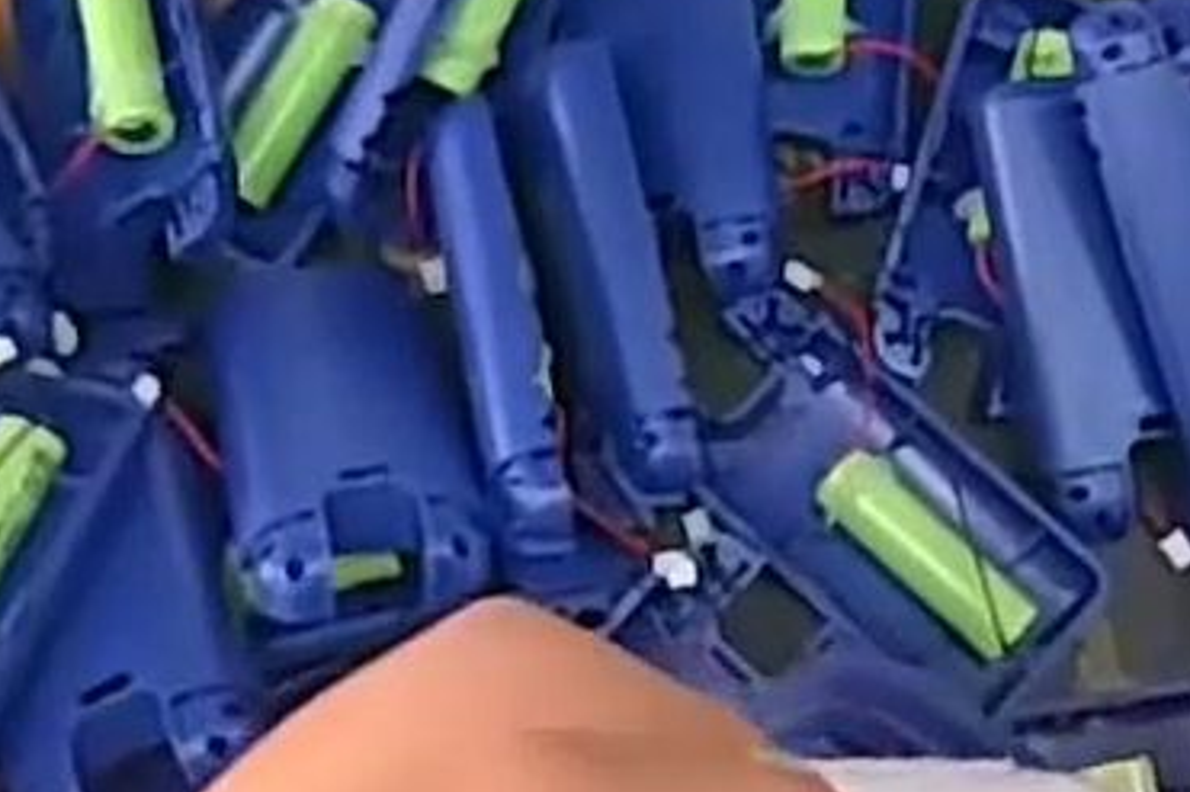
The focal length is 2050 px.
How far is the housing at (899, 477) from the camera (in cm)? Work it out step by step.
Edge pixels: (736, 322), (1084, 624)
True size: about 9.4 cm
Size in the image = sqrt((1084 - 736)^2 + (624 - 322)^2) = 461 px
Depth = focal length * true size / size in the image = 2050 * 9.4 / 461 = 41.8 cm
